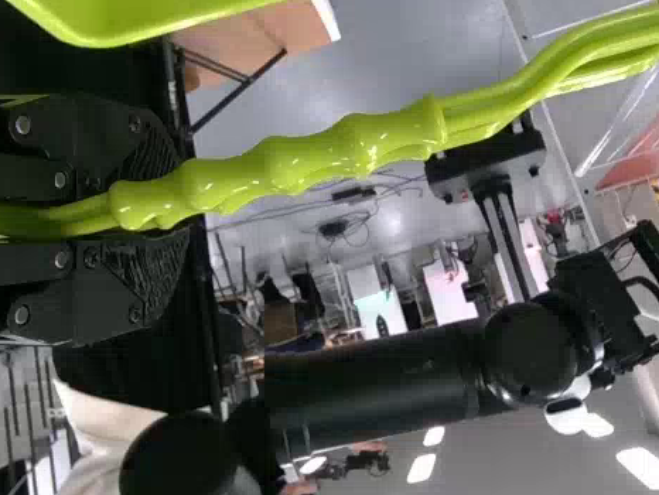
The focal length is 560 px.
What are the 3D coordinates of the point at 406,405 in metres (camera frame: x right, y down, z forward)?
(0.057, 0.114, 0.406)

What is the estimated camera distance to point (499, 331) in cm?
39.8

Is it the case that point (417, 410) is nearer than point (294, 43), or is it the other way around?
point (417, 410)

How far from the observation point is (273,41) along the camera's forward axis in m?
1.589

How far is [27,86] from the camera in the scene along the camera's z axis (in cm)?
116.8

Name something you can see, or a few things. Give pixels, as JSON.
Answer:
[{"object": "basket handles", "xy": [335, 154]}]

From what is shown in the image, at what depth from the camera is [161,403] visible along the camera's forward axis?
1067 mm

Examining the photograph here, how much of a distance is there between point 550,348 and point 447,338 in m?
0.076

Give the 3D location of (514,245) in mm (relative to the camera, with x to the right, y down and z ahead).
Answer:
(967, -11, 2843)

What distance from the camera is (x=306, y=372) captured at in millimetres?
417

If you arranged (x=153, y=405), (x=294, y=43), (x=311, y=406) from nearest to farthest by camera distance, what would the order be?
(x=311, y=406), (x=153, y=405), (x=294, y=43)

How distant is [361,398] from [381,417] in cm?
2.1

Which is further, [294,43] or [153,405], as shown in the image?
[294,43]

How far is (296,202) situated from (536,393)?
309.7cm

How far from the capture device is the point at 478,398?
0.408 metres

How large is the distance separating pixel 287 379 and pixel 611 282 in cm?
26.9

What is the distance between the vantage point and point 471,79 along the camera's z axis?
2.456 m

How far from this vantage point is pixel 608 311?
0.426 metres
